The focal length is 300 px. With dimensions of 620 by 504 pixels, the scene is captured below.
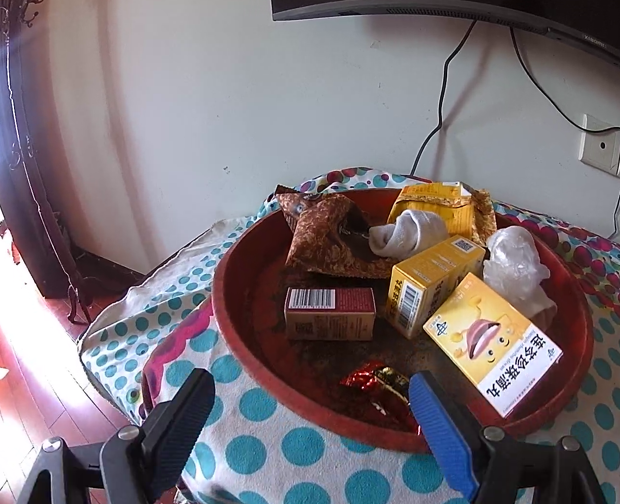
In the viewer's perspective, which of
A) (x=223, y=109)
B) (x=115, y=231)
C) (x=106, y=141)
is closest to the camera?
(x=223, y=109)

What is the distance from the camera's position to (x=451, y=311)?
0.178 metres

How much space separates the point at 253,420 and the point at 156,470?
114 mm

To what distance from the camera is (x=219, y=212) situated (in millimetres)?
798

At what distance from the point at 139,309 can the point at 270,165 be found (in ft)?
1.339

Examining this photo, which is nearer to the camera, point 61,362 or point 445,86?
point 445,86

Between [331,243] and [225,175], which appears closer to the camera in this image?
[331,243]

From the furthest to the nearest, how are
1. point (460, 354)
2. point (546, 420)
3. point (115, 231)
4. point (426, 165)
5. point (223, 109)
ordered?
point (115, 231), point (223, 109), point (426, 165), point (460, 354), point (546, 420)

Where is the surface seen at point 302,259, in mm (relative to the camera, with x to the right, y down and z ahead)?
(-5, 5, 217)

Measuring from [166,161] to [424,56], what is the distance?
0.743 meters

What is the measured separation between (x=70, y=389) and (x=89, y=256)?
1.038 meters

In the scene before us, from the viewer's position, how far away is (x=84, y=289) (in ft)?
3.345

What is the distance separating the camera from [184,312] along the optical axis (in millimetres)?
475

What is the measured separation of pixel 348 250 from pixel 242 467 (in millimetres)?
177

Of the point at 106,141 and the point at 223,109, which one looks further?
the point at 106,141

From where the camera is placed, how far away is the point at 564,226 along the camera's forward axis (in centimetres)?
36.7

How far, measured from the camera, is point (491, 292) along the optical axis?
0.532 feet

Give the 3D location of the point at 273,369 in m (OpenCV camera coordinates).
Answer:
(-0.025, 0.080, 0.193)

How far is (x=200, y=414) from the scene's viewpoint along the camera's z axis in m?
0.090

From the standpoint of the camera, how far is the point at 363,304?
202 millimetres

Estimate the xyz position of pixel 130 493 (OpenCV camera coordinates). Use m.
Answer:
(-0.041, 0.052, 0.041)

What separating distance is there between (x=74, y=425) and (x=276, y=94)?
3.950 feet

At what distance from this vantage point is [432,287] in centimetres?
18.4
